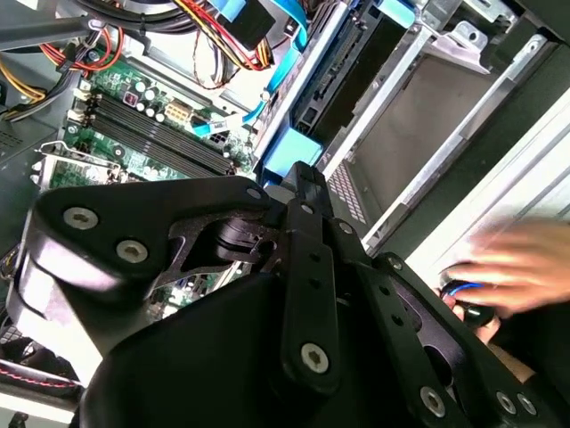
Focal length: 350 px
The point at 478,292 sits 39.7 cm from the camera.
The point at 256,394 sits 6.1 cm from the camera.
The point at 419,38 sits 16.3 cm from the camera.
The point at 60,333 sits 7.1 cm from the camera.
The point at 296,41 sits 22.6 cm from the camera.
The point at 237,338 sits 7.0 cm from the camera.
